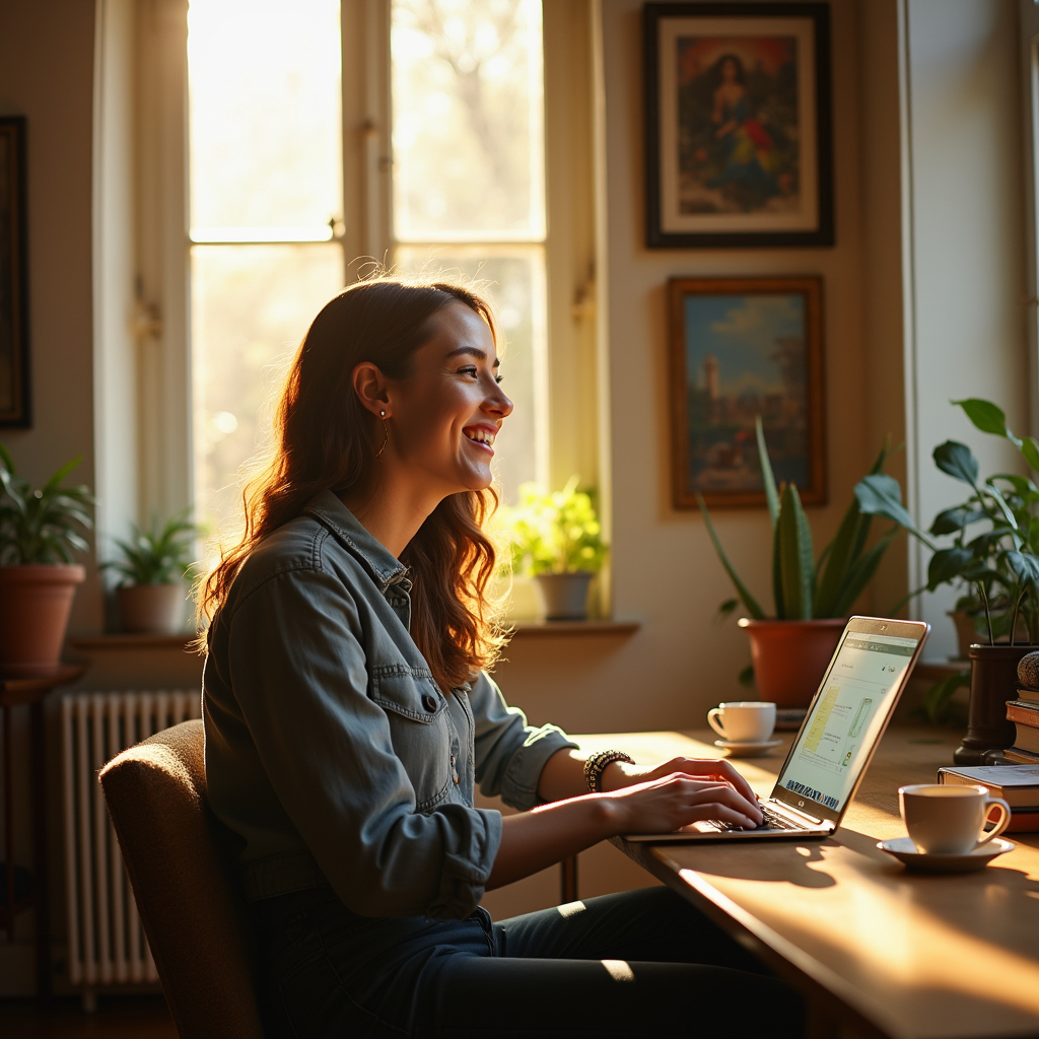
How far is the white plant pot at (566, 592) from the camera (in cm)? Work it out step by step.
Edges: (533, 578), (591, 578)
True span ~ 15.9 cm
Span in the image = 591 - 533 = 58 px
Focal length ~ 1080 px
Distance = focal length * true span / span in the image = 1080 * 15.9 / 58 = 296.1 cm
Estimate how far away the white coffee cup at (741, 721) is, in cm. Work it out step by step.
Edges: (708, 721), (775, 721)
True span ~ 11.4 cm
Span in the image = 775 - 708 = 67 px
Distance = focal length * true span / span in the image = 1080 * 11.4 / 67 = 183.8 cm
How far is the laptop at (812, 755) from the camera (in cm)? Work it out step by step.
Edges: (626, 838), (928, 627)
True span ~ 44.1 cm
Span in the image = sqrt((928 - 626)**2 + (838 - 627)**2) = 368 px
Distance = focal length * true span / span in the image = 1080 * 44.1 / 368 = 129.4 cm
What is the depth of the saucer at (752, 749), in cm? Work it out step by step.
Edges: (714, 744), (782, 744)
True span ~ 11.5 cm
Span in the image = 782 - 714 = 68 px
Distance = focal length * true span / span in the image = 1080 * 11.5 / 68 = 182.6 cm
